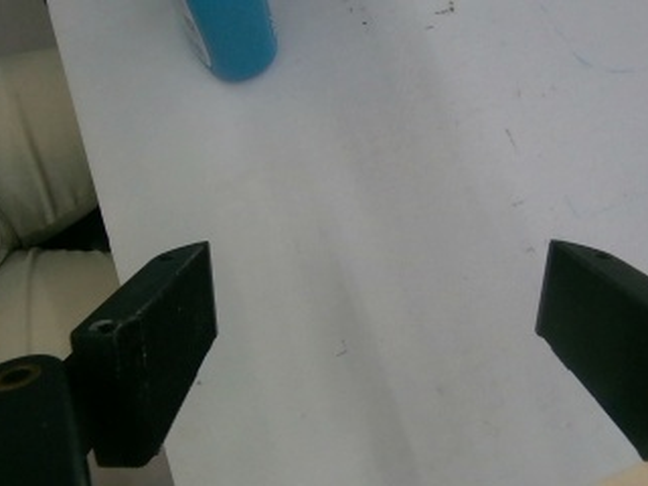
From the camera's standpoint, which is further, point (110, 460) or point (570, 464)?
point (570, 464)

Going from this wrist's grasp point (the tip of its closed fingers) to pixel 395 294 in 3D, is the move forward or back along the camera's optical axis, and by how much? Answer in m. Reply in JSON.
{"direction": "forward", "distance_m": 0.123}

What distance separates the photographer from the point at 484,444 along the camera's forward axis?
0.707ft

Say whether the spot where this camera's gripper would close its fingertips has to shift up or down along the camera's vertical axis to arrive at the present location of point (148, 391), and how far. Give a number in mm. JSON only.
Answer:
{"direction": "down", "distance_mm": 18}

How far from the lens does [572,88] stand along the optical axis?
10.33 inches

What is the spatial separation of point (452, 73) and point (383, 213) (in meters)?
0.101

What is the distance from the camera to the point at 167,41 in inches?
10.97

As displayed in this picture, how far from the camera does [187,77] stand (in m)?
0.272

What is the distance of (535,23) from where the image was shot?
27.5cm

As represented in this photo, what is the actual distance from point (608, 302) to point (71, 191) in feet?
1.471

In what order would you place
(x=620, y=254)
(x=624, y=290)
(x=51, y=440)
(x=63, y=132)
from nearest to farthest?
(x=51, y=440), (x=624, y=290), (x=620, y=254), (x=63, y=132)

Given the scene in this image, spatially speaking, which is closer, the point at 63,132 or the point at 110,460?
the point at 110,460

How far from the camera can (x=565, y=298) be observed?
0.294 ft

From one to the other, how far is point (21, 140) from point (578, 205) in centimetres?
44.3

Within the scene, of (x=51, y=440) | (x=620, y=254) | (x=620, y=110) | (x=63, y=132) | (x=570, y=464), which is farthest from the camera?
(x=63, y=132)

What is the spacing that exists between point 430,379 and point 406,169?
0.382ft

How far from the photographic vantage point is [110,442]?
71 millimetres

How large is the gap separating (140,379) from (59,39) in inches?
11.57

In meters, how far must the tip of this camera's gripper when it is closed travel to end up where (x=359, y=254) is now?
0.129

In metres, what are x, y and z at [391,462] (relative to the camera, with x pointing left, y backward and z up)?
(-0.034, -0.215, -0.108)

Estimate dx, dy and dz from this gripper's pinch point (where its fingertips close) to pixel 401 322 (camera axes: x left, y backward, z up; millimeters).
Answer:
(-29, -119, -36)

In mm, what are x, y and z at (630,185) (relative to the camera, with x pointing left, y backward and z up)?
(-177, -246, 33)

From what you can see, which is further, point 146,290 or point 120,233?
point 120,233

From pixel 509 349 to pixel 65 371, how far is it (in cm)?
21.3

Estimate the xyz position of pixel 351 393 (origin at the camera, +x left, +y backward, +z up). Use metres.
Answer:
(-0.014, -0.224, -0.077)

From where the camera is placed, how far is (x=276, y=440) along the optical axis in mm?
219

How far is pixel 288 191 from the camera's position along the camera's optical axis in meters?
0.251
